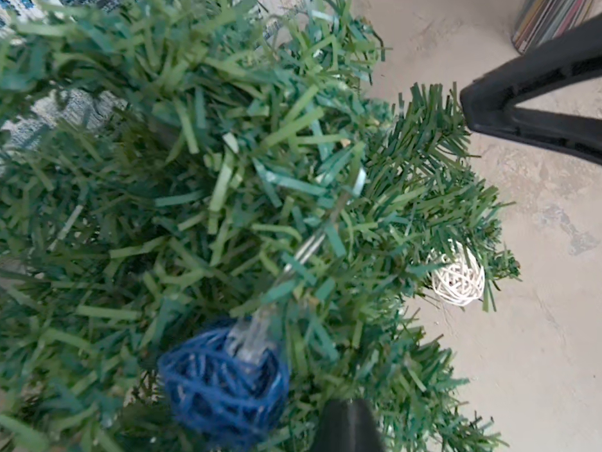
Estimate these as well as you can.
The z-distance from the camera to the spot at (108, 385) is 12.9 cm.
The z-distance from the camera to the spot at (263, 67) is 10.5 cm.
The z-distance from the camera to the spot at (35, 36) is 10.6 cm.
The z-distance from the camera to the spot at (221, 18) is 10.5 cm.
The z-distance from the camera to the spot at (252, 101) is 10.4 cm.
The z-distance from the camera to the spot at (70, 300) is 14.5 cm.
